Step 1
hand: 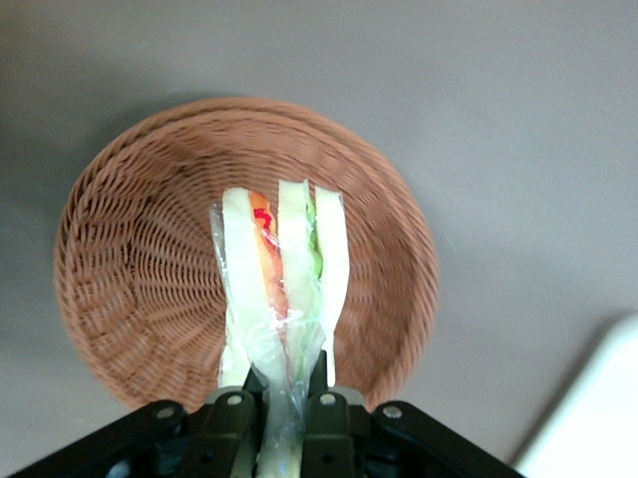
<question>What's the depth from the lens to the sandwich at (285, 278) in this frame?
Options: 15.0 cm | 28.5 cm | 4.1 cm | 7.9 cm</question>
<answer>15.0 cm</answer>
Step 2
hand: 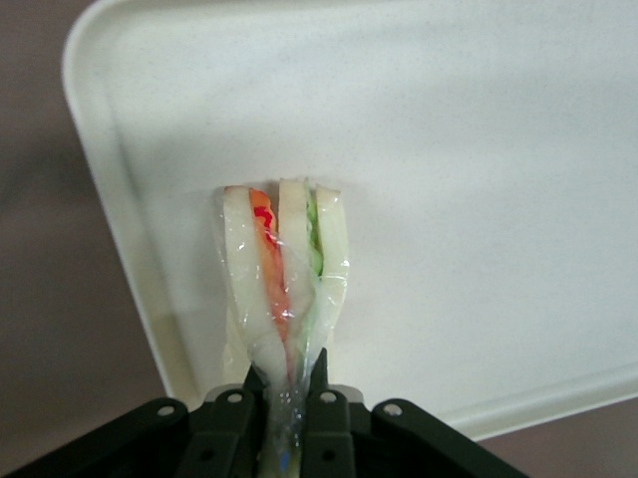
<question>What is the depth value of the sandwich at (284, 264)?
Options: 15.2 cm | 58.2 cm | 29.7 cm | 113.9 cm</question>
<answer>15.2 cm</answer>
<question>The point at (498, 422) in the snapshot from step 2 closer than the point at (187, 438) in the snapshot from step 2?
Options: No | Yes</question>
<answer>No</answer>
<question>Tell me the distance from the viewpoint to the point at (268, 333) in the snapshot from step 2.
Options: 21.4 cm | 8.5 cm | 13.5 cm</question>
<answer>13.5 cm</answer>
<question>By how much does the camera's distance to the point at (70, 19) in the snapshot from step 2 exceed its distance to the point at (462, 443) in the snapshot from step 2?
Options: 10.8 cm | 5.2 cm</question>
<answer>5.2 cm</answer>
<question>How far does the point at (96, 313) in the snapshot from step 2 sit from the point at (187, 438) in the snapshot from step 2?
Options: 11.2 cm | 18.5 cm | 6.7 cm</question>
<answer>11.2 cm</answer>
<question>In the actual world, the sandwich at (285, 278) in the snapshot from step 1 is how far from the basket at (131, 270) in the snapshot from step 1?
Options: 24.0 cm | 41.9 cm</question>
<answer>24.0 cm</answer>
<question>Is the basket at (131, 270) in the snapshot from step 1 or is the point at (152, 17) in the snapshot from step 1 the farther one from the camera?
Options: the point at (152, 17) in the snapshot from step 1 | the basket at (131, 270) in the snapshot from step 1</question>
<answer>the basket at (131, 270) in the snapshot from step 1</answer>
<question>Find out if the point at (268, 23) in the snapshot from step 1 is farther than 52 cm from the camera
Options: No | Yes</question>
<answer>No</answer>
